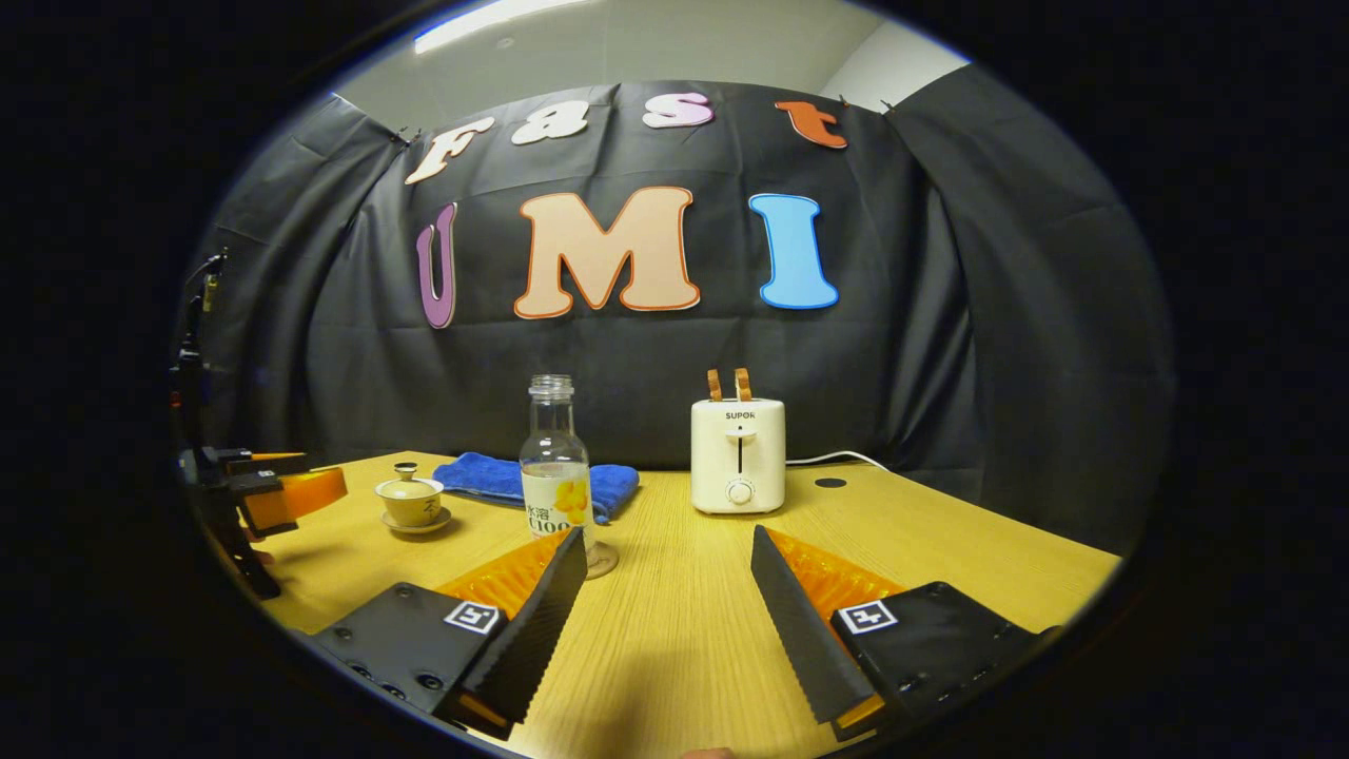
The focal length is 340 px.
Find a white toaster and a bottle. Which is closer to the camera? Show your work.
White toaster: at (738, 462), depth ≈ 43.1 cm
Bottle: at (554, 460), depth ≈ 27.8 cm
Comparison: 27.8 < 43.1
Closer: bottle
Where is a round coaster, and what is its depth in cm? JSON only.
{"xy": [602, 557], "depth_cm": 31.5}
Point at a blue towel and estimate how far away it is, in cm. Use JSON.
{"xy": [480, 475], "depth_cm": 47.1}
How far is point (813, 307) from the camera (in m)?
0.64
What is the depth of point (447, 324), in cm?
65.6
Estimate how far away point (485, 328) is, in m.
0.67
